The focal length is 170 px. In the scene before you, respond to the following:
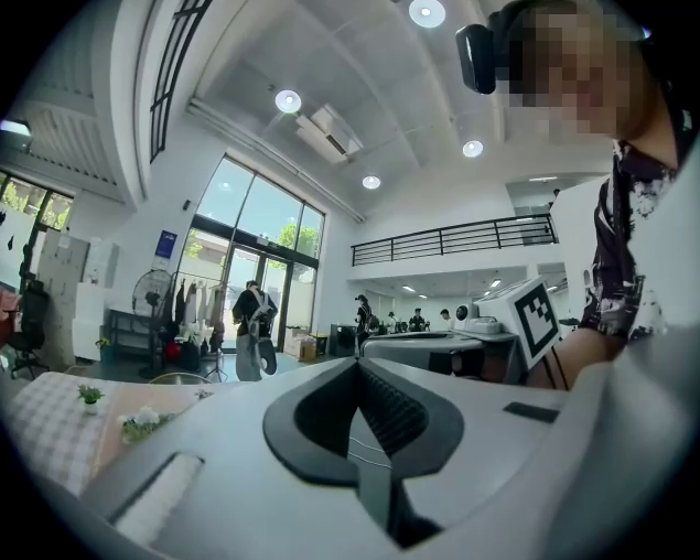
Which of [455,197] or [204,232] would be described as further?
[455,197]

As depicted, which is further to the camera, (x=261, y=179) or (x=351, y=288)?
(x=351, y=288)

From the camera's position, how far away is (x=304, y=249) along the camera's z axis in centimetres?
469.1

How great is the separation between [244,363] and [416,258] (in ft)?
14.900

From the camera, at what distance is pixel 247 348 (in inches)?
67.96

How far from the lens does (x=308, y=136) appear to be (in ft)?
10.394

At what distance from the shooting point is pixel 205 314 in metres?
2.351

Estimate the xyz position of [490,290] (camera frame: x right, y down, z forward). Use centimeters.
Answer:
(491.5, 38.7, 483.7)

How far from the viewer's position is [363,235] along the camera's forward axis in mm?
5758

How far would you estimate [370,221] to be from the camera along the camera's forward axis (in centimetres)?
565.6

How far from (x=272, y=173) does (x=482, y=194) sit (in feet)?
18.524

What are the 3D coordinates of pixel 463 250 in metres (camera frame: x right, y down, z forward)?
(2.932, -0.751, 3.783)

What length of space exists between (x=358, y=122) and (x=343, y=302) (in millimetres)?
5250

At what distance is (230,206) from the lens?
3049 millimetres

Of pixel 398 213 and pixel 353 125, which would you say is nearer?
pixel 353 125

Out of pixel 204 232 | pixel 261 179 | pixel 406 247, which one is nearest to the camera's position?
pixel 204 232

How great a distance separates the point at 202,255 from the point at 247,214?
54.45 inches

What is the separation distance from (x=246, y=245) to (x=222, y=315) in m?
1.626

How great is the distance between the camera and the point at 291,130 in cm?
313.2

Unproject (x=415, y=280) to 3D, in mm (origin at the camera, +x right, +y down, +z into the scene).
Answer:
(1994, 20, 4918)

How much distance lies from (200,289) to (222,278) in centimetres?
60.9

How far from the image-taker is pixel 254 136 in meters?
2.686

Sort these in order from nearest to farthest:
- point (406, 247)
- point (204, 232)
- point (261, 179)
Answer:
point (204, 232) → point (261, 179) → point (406, 247)
